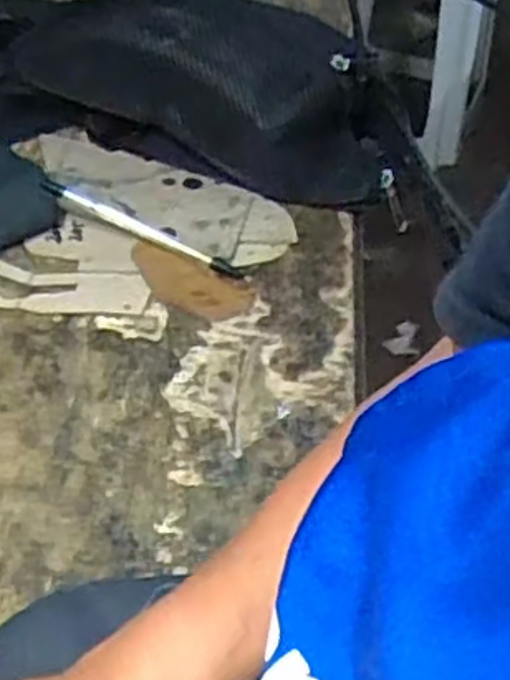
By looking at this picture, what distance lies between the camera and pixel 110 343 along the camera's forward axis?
0.52 meters

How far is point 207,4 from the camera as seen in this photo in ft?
2.00

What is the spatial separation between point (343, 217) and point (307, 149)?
0.05 m

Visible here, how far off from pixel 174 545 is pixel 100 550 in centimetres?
3.5

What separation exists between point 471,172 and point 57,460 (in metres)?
1.64

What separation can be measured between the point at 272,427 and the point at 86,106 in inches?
11.21

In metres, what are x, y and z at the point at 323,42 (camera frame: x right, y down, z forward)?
(0.043, -0.192, 0.605)

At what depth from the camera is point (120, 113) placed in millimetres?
636

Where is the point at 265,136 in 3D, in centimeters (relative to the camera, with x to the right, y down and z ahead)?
(0.6, -13.1, 59.9)

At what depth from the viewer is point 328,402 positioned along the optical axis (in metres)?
0.51

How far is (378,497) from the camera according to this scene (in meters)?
0.25

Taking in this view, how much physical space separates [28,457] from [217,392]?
10.8 cm

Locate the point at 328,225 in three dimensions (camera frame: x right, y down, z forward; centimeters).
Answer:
(4.7, -7.5, 61.2)

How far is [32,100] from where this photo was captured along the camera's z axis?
0.64 m

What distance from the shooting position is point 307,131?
611mm

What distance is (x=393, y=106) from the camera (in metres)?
0.64

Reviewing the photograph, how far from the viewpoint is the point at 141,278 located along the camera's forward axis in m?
0.56
